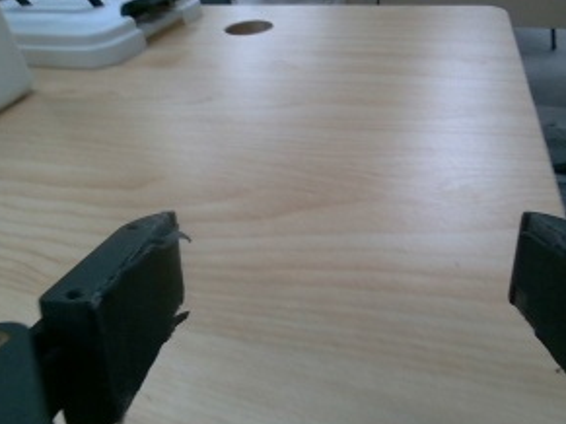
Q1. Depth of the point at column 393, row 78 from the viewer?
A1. 11.9 inches

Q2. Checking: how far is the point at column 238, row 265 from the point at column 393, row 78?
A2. 7.9 inches

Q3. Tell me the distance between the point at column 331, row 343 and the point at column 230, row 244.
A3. 2.6 inches

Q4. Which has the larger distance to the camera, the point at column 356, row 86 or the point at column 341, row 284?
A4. the point at column 356, row 86

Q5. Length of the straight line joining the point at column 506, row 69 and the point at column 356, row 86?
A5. 4.4 inches

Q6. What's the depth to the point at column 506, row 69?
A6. 11.8 inches

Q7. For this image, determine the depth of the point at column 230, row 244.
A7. 7.3 inches

